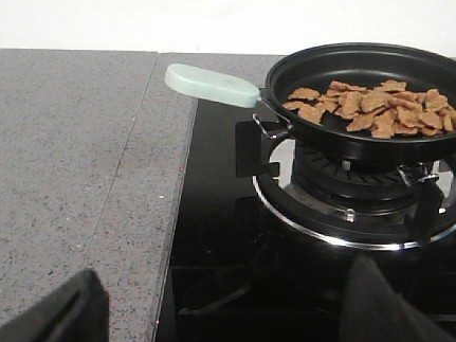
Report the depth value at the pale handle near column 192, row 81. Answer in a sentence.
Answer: From where the picture was taken, the pale handle near column 192, row 81 is about 32.7 centimeters away.
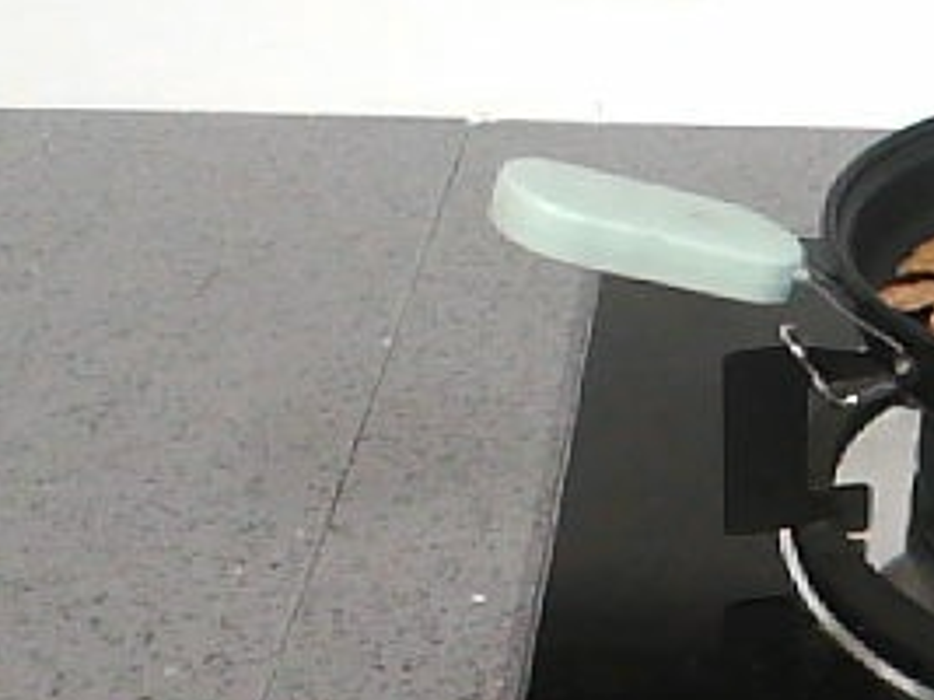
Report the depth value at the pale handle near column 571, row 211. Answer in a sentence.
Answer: From where the picture was taken, the pale handle near column 571, row 211 is about 32.7 centimeters away.
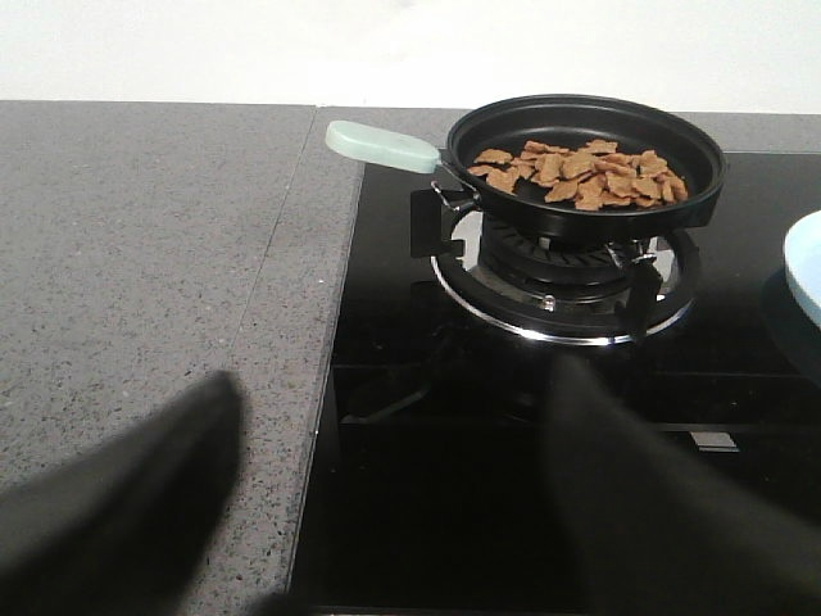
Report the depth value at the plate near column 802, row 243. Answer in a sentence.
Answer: From where the picture was taken, the plate near column 802, row 243 is about 43.0 centimeters away.
